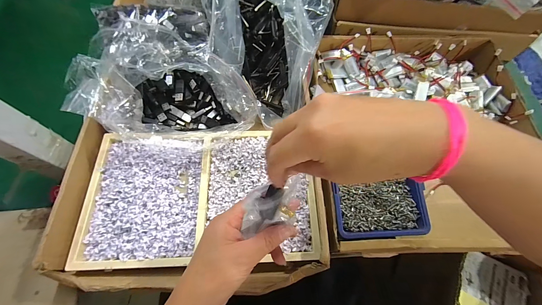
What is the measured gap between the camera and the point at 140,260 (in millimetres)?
301

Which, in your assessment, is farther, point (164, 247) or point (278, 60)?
point (278, 60)

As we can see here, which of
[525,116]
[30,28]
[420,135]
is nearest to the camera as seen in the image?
[420,135]

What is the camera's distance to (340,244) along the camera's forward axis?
11.46 inches

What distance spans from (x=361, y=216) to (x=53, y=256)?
0.392m

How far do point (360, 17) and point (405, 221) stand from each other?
38.7 cm

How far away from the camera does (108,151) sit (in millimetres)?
361

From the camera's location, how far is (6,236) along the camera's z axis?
33.5 cm

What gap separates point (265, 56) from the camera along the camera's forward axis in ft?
1.361

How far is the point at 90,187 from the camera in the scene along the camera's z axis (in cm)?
33.7

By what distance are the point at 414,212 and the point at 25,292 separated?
52.9 centimetres

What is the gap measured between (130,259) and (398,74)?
0.520 metres

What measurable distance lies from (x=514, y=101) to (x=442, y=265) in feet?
1.104

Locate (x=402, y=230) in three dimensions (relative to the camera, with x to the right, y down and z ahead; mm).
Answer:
(175, 104, 313)

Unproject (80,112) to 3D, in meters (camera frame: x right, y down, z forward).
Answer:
(-0.281, -0.059, 0.345)

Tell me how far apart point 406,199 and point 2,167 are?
24.55 inches

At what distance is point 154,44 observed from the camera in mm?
322

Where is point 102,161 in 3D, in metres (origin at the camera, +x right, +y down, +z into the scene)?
(-0.253, 0.014, 0.353)

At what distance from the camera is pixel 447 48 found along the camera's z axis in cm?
43.9

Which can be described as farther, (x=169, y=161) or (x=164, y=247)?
(x=169, y=161)

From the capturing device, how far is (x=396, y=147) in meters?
0.137

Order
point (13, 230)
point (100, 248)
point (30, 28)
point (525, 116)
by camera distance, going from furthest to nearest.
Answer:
point (30, 28) > point (525, 116) > point (13, 230) > point (100, 248)

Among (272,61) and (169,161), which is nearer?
(169,161)
